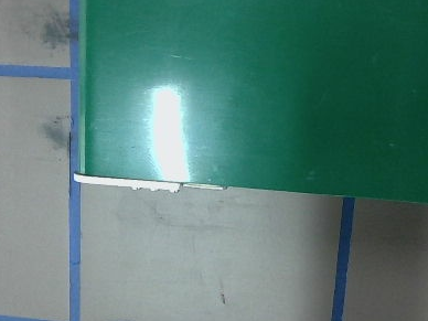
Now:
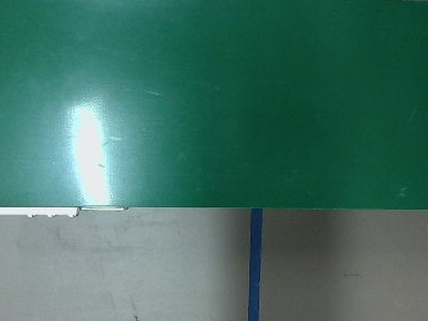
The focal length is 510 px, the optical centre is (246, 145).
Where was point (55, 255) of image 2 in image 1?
[150, 228]
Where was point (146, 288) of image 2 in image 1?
[233, 268]
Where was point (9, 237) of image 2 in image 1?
[109, 208]
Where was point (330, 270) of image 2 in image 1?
[420, 268]
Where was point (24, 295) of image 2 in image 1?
[120, 263]
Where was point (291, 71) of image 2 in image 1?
[399, 59]
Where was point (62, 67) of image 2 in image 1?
[172, 48]
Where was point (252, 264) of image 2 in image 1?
[340, 254]
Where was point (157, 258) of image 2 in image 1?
[246, 240]
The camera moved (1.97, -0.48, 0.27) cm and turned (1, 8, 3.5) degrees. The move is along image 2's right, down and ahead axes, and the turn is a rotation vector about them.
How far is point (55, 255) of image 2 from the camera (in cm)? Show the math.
Match in image 1: (150, 228)
Lens distortion: small
With the camera's turn undone = (150, 228) rotated by (-1, -8, -3.5) degrees = (79, 249)
Parallax in x = 79 - 55 = 24 px
Pixels from centre = 79 - 246 = -167 px
Depth = (focal length × move right - pixels from centre × move ahead) / parallax = (510 × 1.97 - (-167) × 0.27) / 24 = (1004.7 - (-45.09)) / 24 = 1049.79 / 24 = 43.7 cm
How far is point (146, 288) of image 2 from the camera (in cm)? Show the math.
Match in image 1: (233, 268)
Lens distortion: small
With the camera's turn undone = (233, 268) rotated by (-1, -8, -3.5) degrees = (169, 282)
Parallax in x = 169 - 146 = 23 px
Pixels from centre = 169 - 246 = -77 px
Depth = (focal length × move right - pixels from centre × move ahead) / parallax = (510 × 1.97 - (-77) × 0.27) / 23 = (1004.7 - (-20.79)) / 23 = 1025.49 / 23 = 44.6 cm
